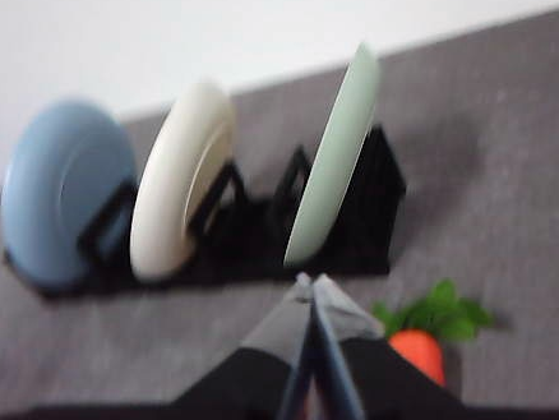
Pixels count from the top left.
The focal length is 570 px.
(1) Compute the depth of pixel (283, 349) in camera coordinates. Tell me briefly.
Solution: The estimated depth of pixel (283, 349) from the camera is 3.9in.
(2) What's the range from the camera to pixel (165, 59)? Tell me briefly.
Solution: Along the camera's viewing axis, pixel (165, 59) is 36.2in out.
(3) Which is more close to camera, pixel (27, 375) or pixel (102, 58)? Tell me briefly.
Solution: Measured from the camera, the closer of pixel (27, 375) and pixel (102, 58) is pixel (27, 375).
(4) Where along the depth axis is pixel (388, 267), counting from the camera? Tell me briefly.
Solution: Looking through the camera, pixel (388, 267) is about 18.8in away.
